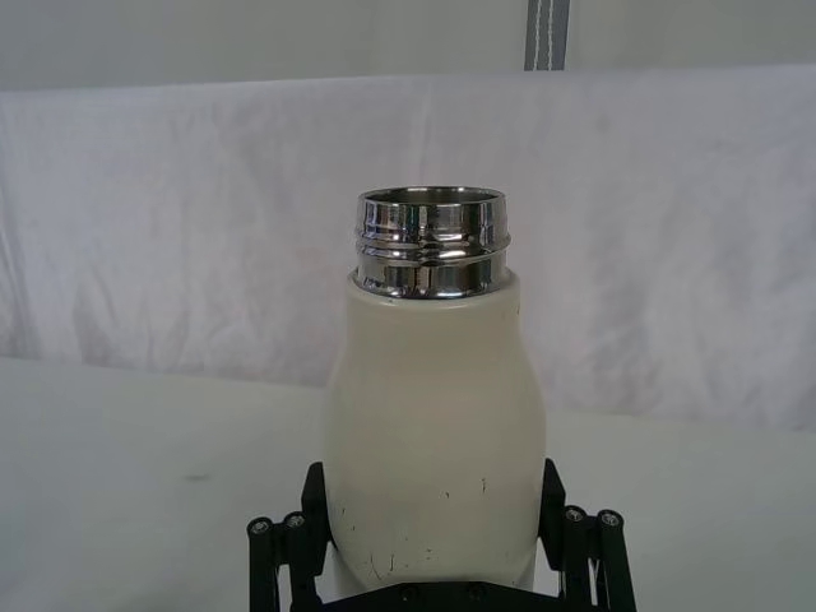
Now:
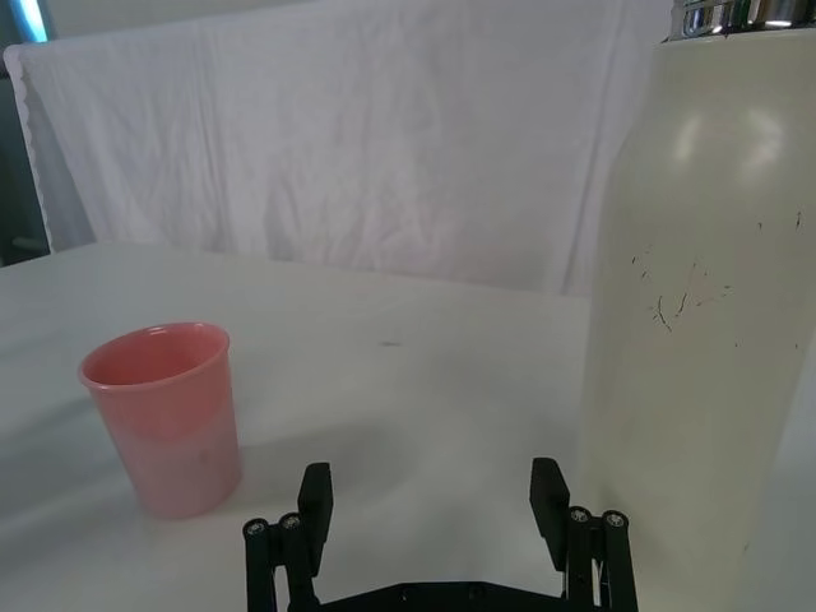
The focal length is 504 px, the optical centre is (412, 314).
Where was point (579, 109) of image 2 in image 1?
hidden
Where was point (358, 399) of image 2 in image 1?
[146, 566]
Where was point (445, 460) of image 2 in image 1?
out of view
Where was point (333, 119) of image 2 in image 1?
[147, 210]
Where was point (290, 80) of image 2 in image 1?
[95, 168]
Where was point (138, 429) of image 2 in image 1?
out of view
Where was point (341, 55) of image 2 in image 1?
[152, 145]
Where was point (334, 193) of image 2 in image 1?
[154, 286]
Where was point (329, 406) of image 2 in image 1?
[106, 582]
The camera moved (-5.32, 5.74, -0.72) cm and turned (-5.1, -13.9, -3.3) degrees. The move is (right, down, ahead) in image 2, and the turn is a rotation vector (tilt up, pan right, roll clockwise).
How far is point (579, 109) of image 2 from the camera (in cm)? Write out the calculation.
In image 1: hidden, so can't triangulate
Depth ≈ 50.2 cm
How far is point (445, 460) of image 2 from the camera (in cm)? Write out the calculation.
In image 1: out of view, so can't triangulate
Depth ≈ 28.9 cm
